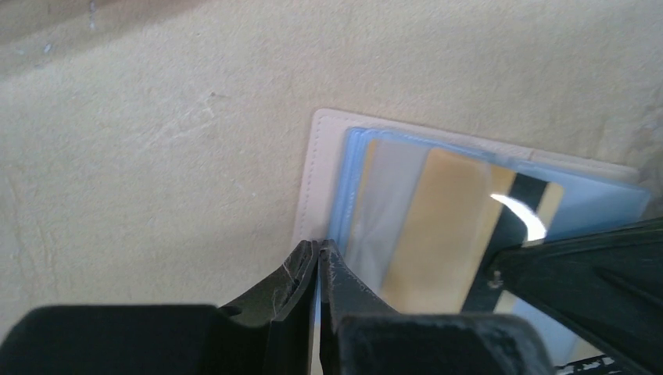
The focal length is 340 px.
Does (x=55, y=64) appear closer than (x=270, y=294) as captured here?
No

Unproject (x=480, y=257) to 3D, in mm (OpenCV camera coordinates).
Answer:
(71, 33, 164)

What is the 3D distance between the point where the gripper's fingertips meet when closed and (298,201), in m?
0.023

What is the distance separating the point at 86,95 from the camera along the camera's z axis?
135 mm

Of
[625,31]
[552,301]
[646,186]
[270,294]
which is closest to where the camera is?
[270,294]

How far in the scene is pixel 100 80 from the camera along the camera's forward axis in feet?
0.439

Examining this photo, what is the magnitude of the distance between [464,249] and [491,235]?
0.015m

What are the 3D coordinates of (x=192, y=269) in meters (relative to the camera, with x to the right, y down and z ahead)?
(-0.068, 0.037, 0.157)

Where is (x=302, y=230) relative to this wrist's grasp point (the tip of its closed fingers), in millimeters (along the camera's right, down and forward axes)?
(-8, -7, 9)

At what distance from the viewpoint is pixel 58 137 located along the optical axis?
138mm

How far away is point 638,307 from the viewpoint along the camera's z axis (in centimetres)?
11.2

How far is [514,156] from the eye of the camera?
15.8cm

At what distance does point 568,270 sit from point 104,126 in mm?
192

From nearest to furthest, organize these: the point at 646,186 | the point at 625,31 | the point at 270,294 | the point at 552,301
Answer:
1. the point at 270,294
2. the point at 552,301
3. the point at 625,31
4. the point at 646,186

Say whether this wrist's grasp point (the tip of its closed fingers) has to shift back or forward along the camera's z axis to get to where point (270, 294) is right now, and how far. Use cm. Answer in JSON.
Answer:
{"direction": "back", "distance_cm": 6.4}

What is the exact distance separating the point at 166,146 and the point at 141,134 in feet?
0.035

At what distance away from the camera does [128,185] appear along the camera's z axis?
14.5 cm

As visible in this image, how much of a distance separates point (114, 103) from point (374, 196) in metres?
0.116

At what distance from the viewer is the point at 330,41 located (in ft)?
0.453

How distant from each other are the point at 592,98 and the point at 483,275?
97 millimetres

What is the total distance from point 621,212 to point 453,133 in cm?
10.0

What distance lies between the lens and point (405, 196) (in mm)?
156

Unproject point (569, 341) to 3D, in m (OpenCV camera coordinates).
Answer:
(0.129, 0.084, 0.184)

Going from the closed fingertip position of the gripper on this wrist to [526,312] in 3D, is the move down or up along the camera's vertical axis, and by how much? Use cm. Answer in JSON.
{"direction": "down", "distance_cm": 3.8}

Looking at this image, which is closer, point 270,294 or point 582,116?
point 270,294

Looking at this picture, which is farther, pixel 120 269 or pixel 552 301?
pixel 120 269

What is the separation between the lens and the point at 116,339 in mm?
31
